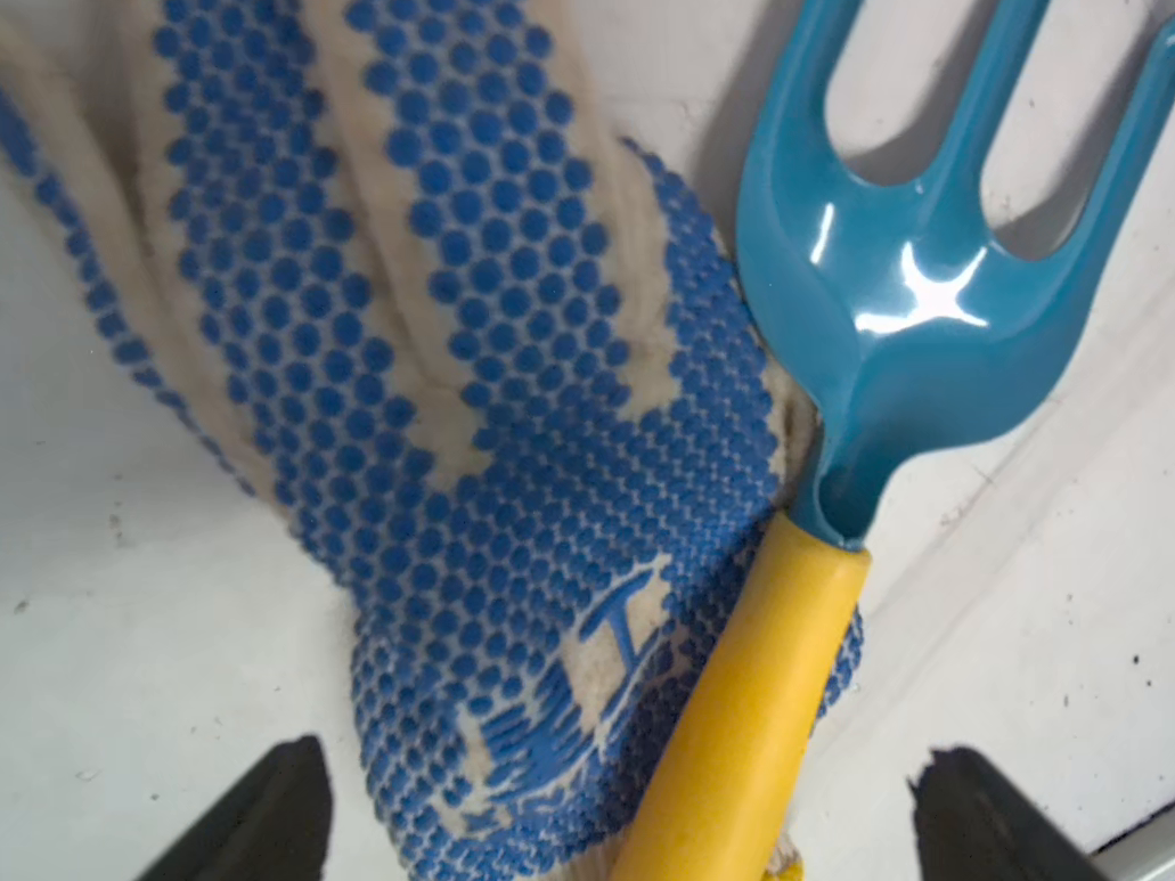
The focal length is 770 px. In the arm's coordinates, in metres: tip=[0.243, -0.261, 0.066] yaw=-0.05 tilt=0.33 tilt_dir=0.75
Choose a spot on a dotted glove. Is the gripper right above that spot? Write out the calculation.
Dotted glove: pixel (459, 342)
Where the gripper would land: (601, 672)
Error right in the image ≈ -0.019 m
Error up in the image ≈ 0.051 m
Image right, in the arm's axes = (cos(yaw), sin(yaw)) = (cos(-0.05), sin(-0.05)) = (0.999, -0.050)
Image up, in the arm's axes = (-sin(yaw), cos(yaw)) = (0.050, 0.999)
Move = error right × image right + error up × image up = -0.019 × (0.999, -0.050) + 0.051 × (0.050, 0.999) = (-0.016, 0.052) m
Goal = tip + move = (0.243, -0.261) + (-0.016, 0.052) = (0.227, -0.209) m
Length of the move = √((-0.016)² + 0.052²) = 0.054 m
Lined up (within 0.02 m)? 0.054 ≥ 0.02, so no
